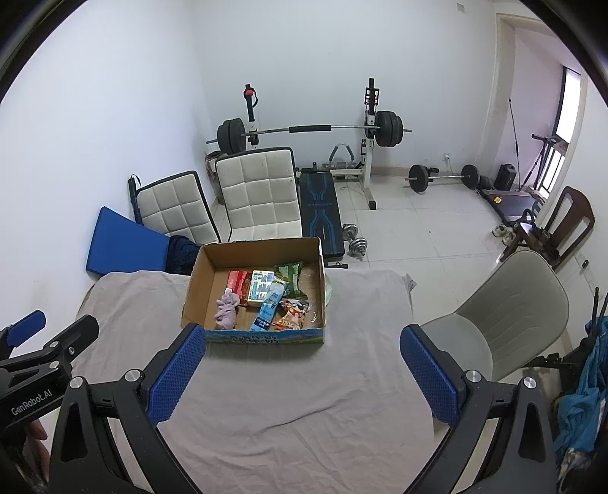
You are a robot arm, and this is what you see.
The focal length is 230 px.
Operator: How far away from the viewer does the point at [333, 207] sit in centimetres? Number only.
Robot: 171
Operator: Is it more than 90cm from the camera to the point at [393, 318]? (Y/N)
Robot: N
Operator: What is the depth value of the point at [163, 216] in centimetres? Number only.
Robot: 106
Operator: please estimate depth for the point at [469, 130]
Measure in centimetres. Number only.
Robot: 176
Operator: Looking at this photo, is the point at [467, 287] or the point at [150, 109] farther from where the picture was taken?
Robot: point at [467, 287]
